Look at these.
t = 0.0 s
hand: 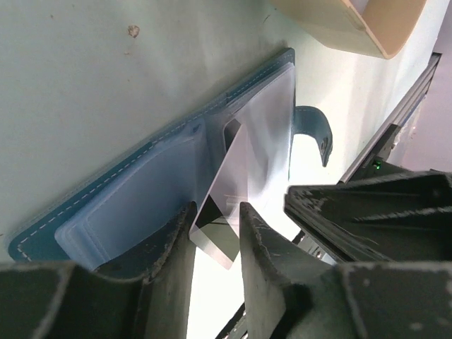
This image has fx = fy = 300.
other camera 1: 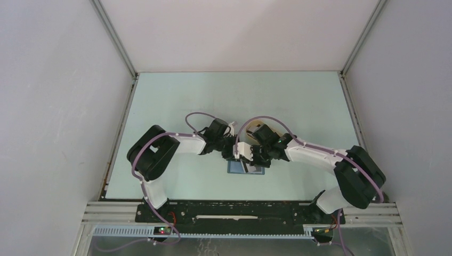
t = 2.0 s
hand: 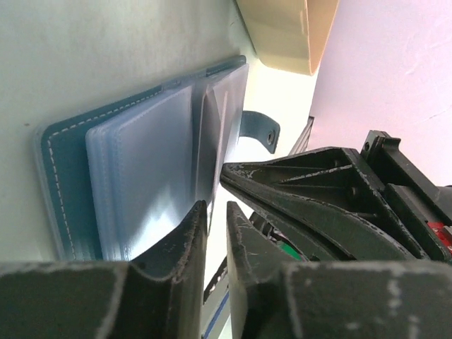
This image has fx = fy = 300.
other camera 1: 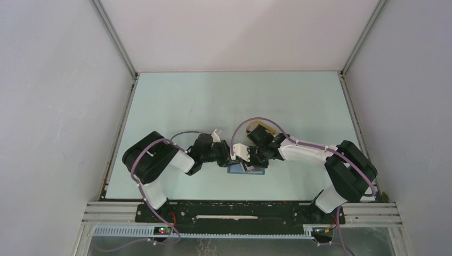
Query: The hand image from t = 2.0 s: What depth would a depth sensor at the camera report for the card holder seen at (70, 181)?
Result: 94 mm
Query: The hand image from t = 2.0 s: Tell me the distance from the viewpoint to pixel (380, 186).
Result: 166 mm
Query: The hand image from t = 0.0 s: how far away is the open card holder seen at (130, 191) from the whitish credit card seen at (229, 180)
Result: 57 mm
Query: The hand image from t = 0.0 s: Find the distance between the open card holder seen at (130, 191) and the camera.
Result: 110 mm
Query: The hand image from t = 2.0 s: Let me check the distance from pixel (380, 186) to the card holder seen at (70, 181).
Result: 151 mm
